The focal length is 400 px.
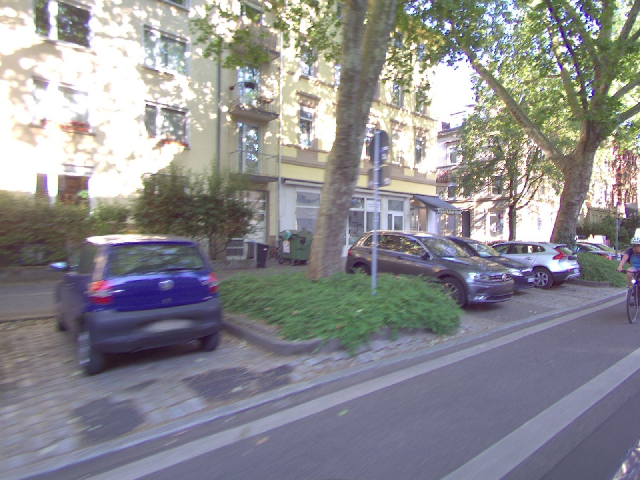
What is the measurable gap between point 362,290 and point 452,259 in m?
2.98

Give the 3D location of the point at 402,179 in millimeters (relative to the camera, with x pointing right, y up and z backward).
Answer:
(5295, 3741, -25234)

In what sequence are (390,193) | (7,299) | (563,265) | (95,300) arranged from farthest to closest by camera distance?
(390,193)
(563,265)
(7,299)
(95,300)

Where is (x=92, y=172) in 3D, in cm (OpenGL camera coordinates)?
(-820, 236, -1467)

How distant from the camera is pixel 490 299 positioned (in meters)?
8.26

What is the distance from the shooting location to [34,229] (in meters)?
10.7

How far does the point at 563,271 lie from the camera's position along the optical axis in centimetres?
1194

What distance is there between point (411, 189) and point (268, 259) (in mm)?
12098

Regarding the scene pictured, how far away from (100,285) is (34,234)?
26.1 ft

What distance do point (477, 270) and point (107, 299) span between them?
6860 mm

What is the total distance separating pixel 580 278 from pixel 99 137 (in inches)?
696

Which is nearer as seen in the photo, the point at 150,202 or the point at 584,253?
the point at 150,202

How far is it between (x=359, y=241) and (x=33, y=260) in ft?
28.6

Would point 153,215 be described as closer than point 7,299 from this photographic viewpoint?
No

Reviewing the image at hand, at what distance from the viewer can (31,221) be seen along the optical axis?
418 inches

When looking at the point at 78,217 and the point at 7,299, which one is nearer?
the point at 7,299

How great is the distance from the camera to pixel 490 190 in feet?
127

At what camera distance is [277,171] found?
1944cm

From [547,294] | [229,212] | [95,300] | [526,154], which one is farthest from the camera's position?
[526,154]

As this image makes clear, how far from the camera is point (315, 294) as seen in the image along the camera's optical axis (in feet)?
21.5

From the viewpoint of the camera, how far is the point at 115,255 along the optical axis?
4.59 metres

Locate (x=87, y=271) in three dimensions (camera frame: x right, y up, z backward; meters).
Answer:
(-2.83, -0.37, -4.95)

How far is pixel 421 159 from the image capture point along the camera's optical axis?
88.6ft
